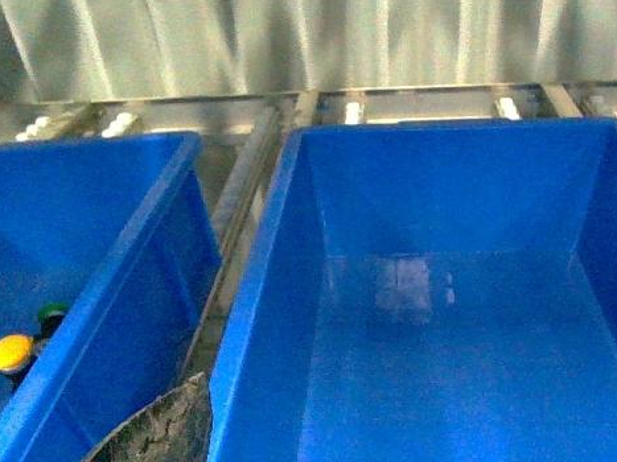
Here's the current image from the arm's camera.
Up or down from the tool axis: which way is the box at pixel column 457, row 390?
down
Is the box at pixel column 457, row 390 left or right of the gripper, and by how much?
right by 6.8 cm
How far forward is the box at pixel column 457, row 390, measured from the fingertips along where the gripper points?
30.8 cm
